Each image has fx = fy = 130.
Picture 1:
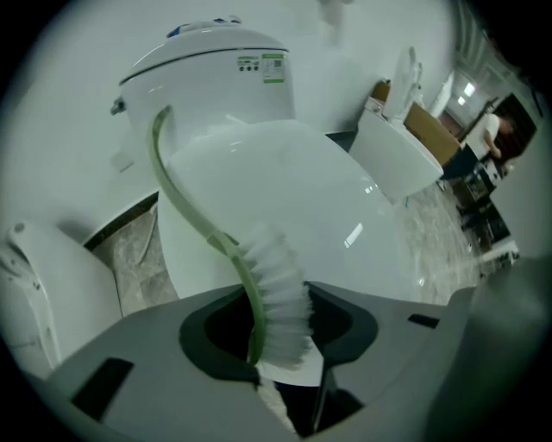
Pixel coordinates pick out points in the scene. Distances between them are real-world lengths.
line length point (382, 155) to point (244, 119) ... 94.1 centimetres
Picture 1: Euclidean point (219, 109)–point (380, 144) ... 97.9 centimetres
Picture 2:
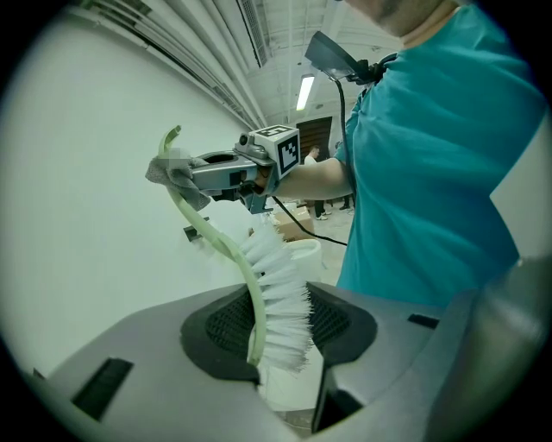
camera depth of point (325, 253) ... 186.1 centimetres
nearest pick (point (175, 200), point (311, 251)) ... Point (175, 200)
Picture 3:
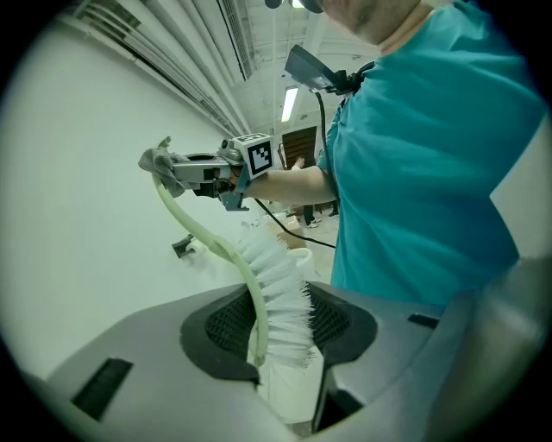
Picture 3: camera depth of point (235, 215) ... 182.1 centimetres
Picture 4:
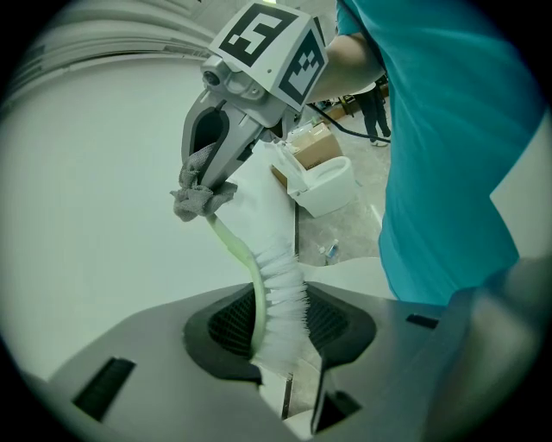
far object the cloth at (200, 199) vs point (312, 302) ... The cloth at (200, 199)
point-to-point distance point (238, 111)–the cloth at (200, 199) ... 9.1 centimetres
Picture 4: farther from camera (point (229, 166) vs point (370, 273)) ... Point (370, 273)
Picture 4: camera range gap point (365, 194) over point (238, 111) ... 118.4 centimetres
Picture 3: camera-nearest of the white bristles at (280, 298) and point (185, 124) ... The white bristles at (280, 298)
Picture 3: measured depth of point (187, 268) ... 72.8 centimetres
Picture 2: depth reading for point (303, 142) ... 427.9 centimetres
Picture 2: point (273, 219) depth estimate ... 170.6 centimetres
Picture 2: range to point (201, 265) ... 78.8 centimetres
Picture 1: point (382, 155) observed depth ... 70.8 centimetres
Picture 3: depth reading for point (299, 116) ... 296.5 centimetres
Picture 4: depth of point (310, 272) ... 75.3 centimetres
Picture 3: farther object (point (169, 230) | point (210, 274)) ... Point (210, 274)
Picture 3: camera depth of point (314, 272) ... 144.1 centimetres
